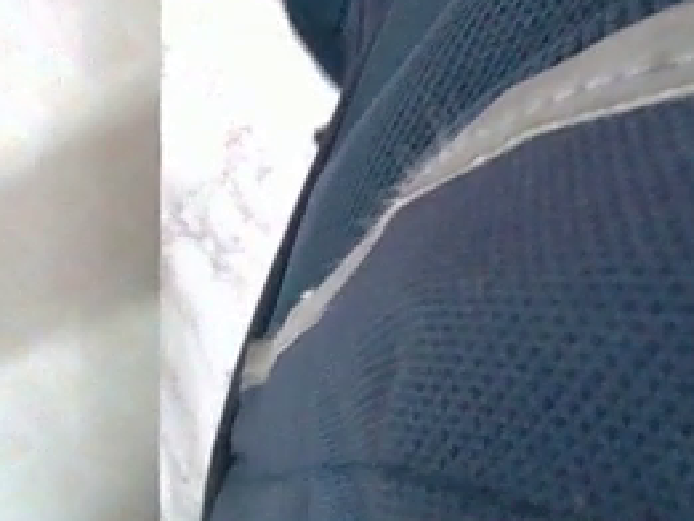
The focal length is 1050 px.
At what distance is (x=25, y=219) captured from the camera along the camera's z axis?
0.717m

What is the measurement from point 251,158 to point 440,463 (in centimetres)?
49.0

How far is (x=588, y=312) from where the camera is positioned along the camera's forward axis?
0.062 meters

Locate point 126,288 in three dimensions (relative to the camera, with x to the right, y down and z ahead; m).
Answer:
(-0.151, 0.019, 0.756)

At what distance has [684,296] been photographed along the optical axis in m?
0.057

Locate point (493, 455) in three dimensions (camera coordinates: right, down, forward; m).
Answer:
(0.009, 0.012, 0.063)

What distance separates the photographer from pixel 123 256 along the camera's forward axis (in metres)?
0.751

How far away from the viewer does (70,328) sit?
0.744 meters

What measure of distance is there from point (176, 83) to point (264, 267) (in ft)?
0.528

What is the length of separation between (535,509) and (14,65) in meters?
0.690

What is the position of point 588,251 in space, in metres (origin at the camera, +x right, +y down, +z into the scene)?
(0.015, -0.001, 0.064)

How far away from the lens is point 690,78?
0.212 feet

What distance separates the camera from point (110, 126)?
2.401 feet

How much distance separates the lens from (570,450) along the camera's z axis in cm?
5.9

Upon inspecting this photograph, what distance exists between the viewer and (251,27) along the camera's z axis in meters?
0.539
